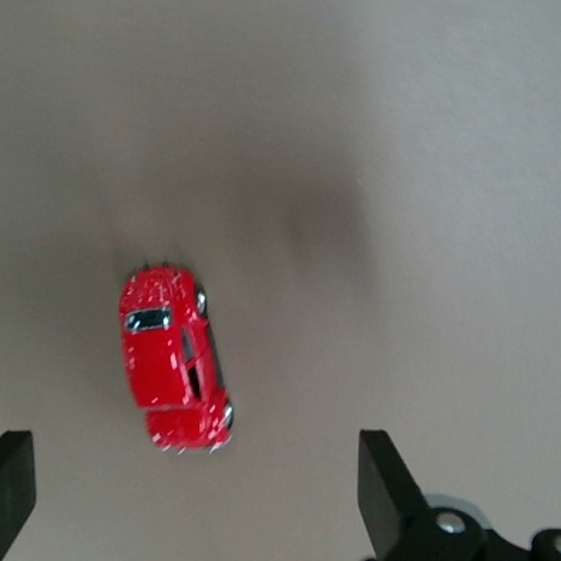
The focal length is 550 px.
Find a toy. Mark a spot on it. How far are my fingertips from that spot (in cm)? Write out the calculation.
Where the fingertips would meet: at (197, 441), depth ≈ 16.4 cm
Toy: at (172, 365), depth ≈ 22.6 cm
Ahead = object depth - fingertip depth = 22.6 - 16.4 = 6.2 cm
Right of the fingertips ≈ -1.4 cm
Down from the fingertips ≈ -0.8 cm
Total distance = √(ahead² + right² + down²) = √(6.2² + (-1.4)² + (-0.8)²) = 6.4 cm
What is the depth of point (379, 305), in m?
0.23
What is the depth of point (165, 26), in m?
0.23
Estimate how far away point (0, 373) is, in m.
0.28
